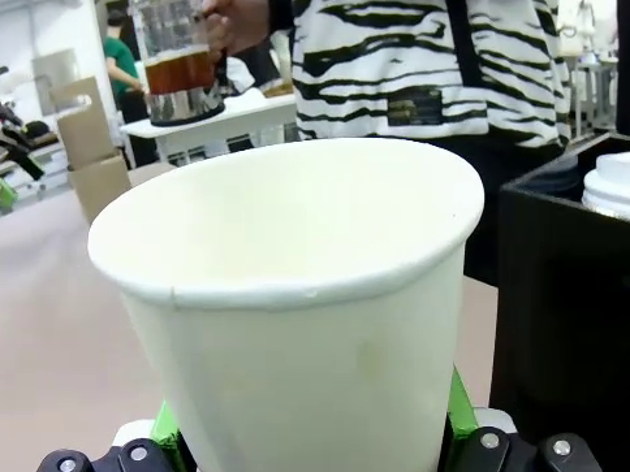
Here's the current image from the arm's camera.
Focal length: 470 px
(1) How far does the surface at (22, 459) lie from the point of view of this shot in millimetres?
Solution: 241 mm
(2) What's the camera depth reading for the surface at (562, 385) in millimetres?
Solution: 151 mm
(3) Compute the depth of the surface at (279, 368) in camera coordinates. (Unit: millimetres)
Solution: 72 mm
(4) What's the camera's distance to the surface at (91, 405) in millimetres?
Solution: 291 mm
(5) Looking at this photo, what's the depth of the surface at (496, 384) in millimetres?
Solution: 181 mm
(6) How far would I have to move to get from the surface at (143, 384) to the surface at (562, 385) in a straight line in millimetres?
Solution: 268 mm
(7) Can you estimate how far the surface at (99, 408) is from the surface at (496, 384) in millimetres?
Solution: 253 mm
